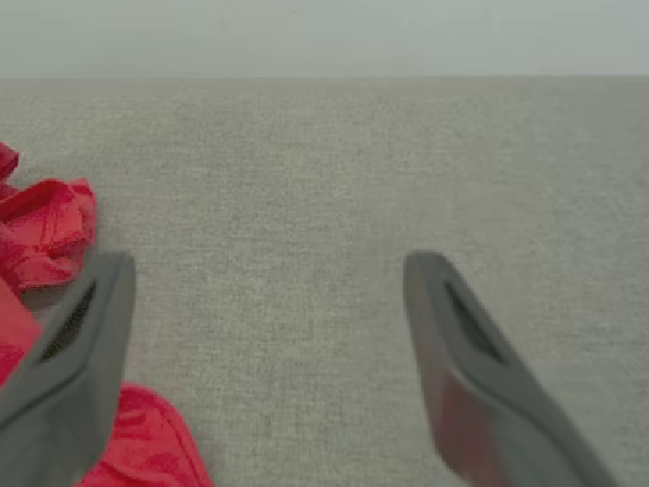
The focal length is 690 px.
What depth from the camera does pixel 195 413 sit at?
226mm

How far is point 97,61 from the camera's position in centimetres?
61.5

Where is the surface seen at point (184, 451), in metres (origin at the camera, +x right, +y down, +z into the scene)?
(-0.043, 0.063, 0.205)

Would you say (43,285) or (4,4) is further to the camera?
(4,4)

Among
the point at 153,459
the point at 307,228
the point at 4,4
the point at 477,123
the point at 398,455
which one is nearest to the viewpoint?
the point at 153,459

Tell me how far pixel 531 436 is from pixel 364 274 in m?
0.201

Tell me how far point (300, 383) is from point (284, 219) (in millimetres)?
92

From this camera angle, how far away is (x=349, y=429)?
22.4 cm

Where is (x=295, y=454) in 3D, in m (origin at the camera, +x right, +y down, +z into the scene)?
(-0.010, 0.067, 0.217)

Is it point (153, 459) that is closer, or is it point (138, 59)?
point (153, 459)

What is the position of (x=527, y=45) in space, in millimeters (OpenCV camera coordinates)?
(175, -174, 608)

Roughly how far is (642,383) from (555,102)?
214mm

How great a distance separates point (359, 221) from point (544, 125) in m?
0.144

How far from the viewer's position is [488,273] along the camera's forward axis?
0.284m

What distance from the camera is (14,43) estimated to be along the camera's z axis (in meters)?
0.605

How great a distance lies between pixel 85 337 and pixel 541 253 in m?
0.244

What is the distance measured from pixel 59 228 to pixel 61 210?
0.011 meters

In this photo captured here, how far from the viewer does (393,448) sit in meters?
0.220

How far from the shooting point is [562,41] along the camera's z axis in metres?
0.607

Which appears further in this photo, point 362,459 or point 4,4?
point 4,4

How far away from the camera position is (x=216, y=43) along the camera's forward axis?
0.606 m

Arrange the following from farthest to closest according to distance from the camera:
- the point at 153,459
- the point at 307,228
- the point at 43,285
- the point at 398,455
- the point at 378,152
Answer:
the point at 378,152 → the point at 307,228 → the point at 43,285 → the point at 398,455 → the point at 153,459

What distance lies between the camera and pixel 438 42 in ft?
1.987
